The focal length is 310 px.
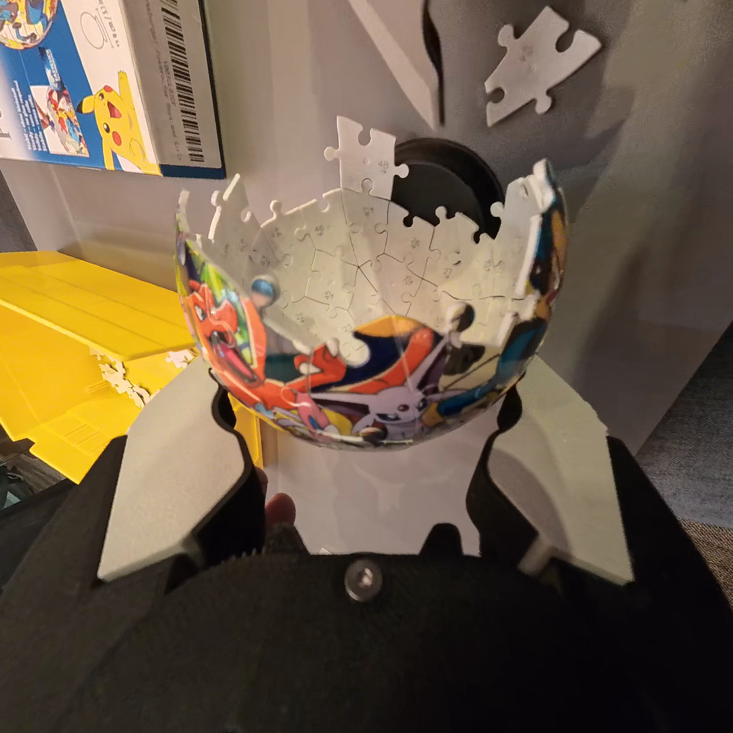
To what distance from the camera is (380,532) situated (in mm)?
317

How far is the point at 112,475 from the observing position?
0.070 meters

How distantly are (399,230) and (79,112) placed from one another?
187 mm

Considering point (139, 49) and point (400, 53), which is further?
point (139, 49)

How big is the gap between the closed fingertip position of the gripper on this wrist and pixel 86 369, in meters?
0.427

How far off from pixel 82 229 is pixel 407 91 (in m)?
0.343

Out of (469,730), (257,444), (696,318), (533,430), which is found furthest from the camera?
(257,444)

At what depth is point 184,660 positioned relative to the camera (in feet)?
0.135

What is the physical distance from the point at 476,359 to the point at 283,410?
46mm

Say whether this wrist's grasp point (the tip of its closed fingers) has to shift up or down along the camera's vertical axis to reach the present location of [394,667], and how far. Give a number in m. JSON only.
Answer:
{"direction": "down", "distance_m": 0.050}

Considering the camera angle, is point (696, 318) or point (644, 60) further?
point (696, 318)

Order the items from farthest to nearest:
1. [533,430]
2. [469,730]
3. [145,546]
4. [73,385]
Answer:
1. [73,385]
2. [533,430]
3. [145,546]
4. [469,730]

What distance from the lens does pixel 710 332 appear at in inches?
5.50

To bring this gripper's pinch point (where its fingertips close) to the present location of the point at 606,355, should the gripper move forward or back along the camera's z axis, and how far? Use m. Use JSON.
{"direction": "forward", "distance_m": 0.018}

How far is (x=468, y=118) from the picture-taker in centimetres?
14.1

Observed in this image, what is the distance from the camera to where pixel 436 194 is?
5.87 inches

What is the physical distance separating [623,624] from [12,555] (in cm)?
130.6

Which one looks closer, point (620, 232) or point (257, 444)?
point (620, 232)

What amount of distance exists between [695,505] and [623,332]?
142mm

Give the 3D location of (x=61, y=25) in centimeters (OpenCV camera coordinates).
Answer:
(-14.8, -16.6, 15.0)

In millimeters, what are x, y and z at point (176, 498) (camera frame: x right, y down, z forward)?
(-40, 28, 65)

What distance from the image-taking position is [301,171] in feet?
0.603

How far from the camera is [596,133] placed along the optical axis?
0.416 ft

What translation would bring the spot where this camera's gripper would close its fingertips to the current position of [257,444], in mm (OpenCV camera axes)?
(-106, 86, 156)

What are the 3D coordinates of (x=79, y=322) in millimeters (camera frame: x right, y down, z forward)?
(-179, -28, 192)

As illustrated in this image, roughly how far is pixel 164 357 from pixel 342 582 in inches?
13.89

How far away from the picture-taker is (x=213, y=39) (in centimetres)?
17.0
